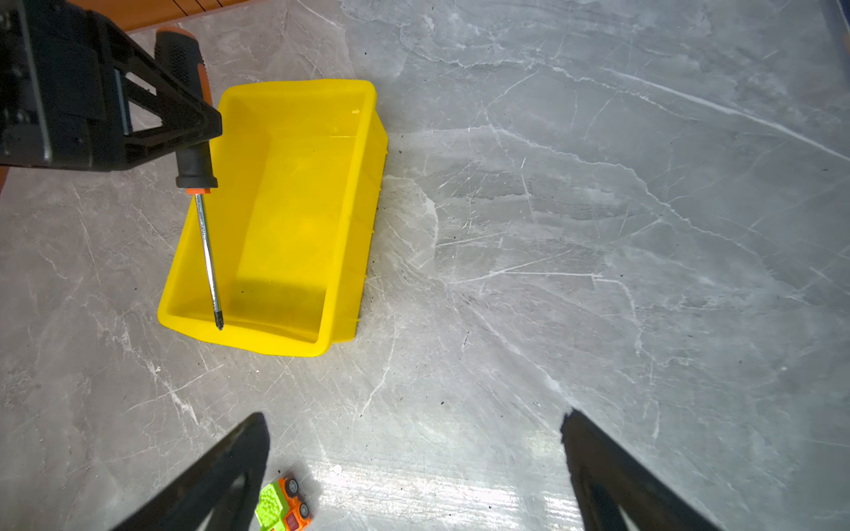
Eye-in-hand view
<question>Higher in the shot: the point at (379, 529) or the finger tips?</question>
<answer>the finger tips</answer>
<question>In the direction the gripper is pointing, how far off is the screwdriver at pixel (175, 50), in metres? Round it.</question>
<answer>0.16 m</answer>
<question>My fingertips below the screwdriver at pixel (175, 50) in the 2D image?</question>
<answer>yes</answer>
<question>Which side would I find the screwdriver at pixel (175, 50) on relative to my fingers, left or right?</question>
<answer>left</answer>
